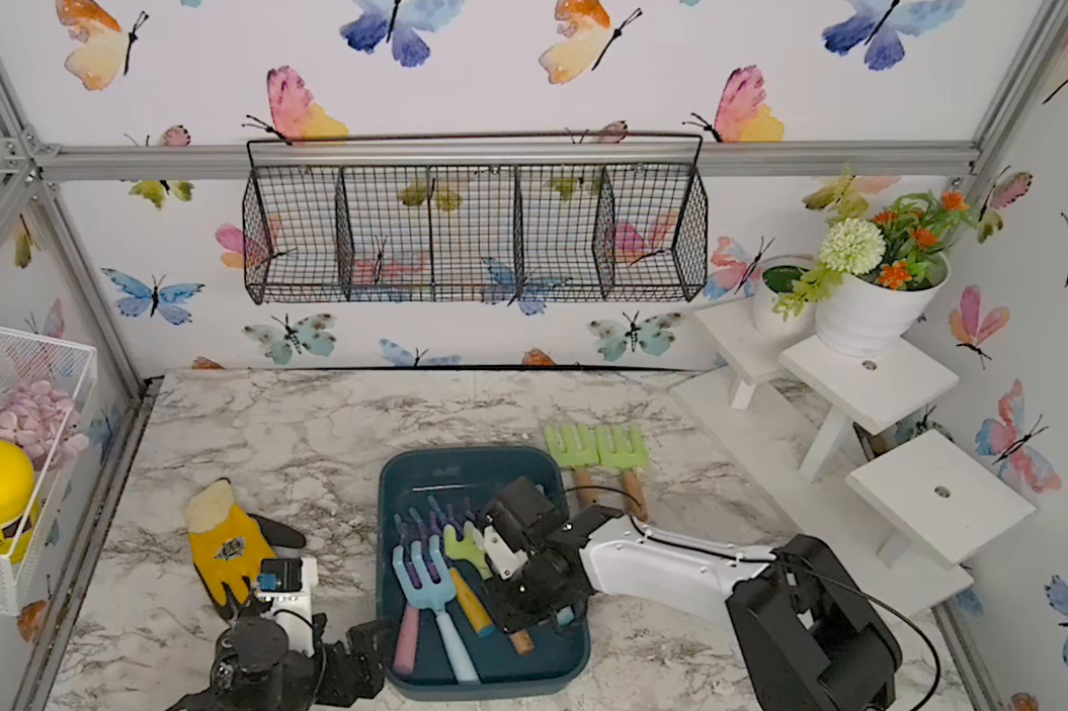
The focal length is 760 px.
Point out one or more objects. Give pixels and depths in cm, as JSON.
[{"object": "white flower pot", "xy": [866, 317], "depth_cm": 89.4}, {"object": "small white pot", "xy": [771, 276], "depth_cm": 104.3}, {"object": "pink items bag", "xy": [42, 419], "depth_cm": 70.5}, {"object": "artificial flowers", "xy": [905, 246], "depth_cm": 84.3}, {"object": "white stepped wooden shelf", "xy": [897, 517], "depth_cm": 88.2}]
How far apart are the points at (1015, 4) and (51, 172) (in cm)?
113.2
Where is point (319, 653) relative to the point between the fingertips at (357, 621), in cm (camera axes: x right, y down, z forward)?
-2.1, 0.7, -10.5
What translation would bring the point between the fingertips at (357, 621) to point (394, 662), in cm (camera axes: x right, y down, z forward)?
2.9, 7.3, 11.0
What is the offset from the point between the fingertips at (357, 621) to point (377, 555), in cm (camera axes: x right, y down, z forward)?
0.4, -5.0, 15.3
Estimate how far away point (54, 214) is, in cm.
99.6
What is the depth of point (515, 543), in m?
0.804
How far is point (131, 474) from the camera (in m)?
1.128
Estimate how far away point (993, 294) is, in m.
0.983
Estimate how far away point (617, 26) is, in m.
0.868
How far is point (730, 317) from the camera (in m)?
1.101
